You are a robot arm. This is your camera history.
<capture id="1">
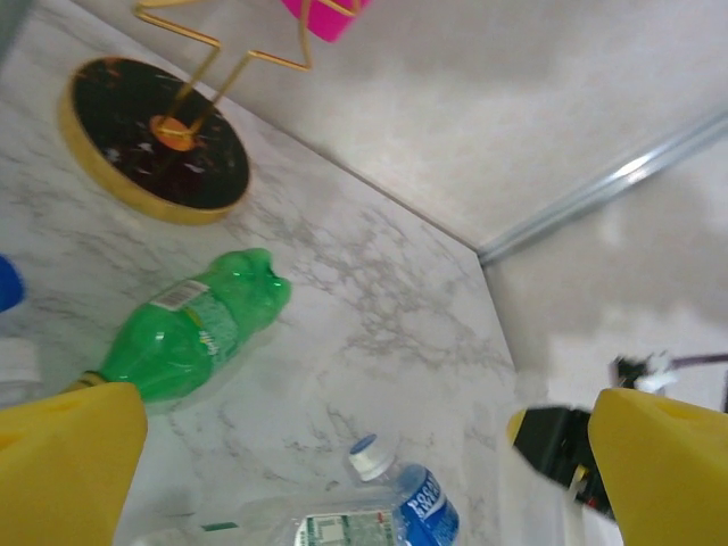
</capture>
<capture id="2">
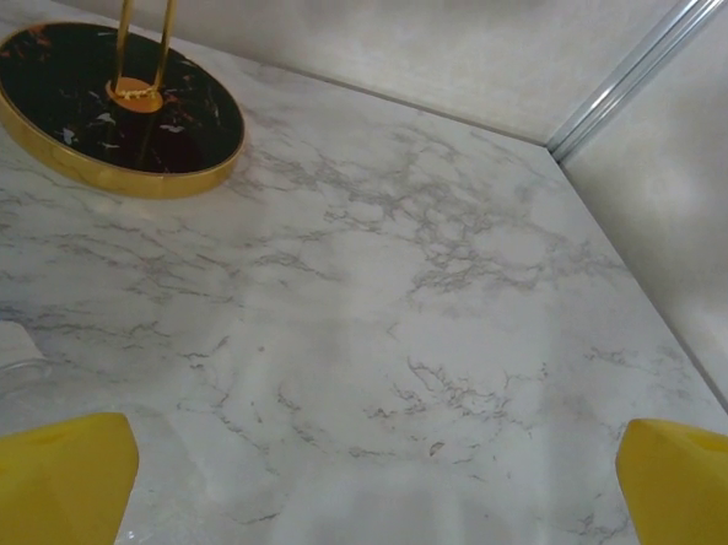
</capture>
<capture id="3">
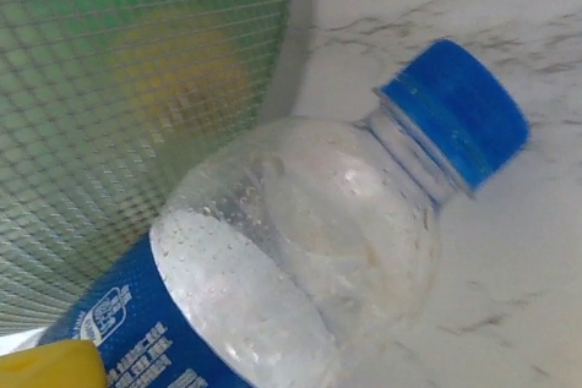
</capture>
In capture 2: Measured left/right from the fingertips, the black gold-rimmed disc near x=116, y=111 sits 0.17 m left.
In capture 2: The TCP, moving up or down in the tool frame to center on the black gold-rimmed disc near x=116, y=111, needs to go 0.02 m up.
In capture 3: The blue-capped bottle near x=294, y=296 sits 0.02 m from the gripper's fingertips.
